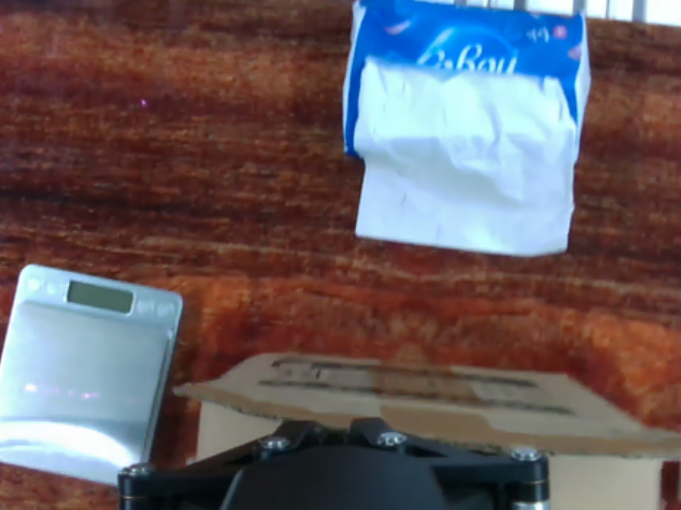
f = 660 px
Distance between the spot at pixel (661, 412) and the spot at pixel (264, 219) please
Give it in centimeters.
29.0 cm.

Straight-line distance, the spot at pixel (72, 119) to the spot at pixel (109, 334), in centimeters?
14.6 cm.

What's the z-distance of the spot at pixel (109, 334) from the camera, in centimeters?
42.6 cm.

What's the distance to the spot at pixel (72, 119) from the camera position, in centimeters?
44.6 cm.

depth from camera for the spot at pixel (30, 97)
Give it in centimeters.
44.7 cm.

Quick one: depth of the spot at pixel (0, 191), in centimeters?
44.5 cm.

Does the spot at pixel (264, 219) sit beyond the 80 cm mark from the camera?
No.

How far from the camera would you say the spot at pixel (672, 482) is, in centimeters?
43.6 cm.

